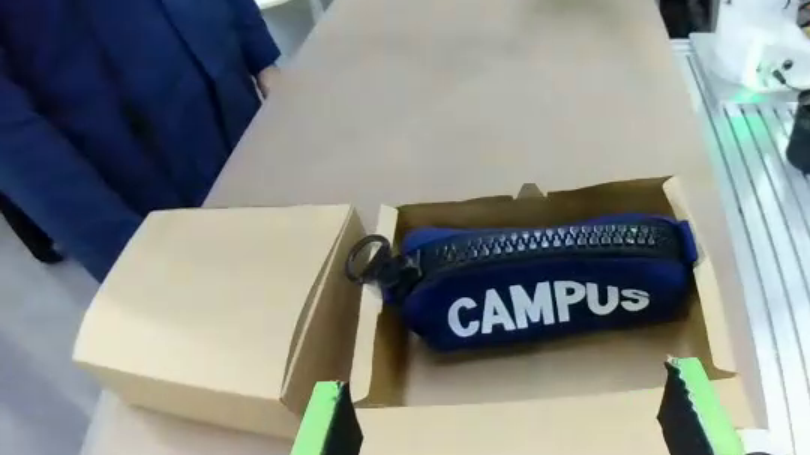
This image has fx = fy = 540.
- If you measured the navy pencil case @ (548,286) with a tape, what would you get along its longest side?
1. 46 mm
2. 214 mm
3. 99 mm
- 2
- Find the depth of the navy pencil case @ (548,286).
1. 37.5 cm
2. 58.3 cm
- 1
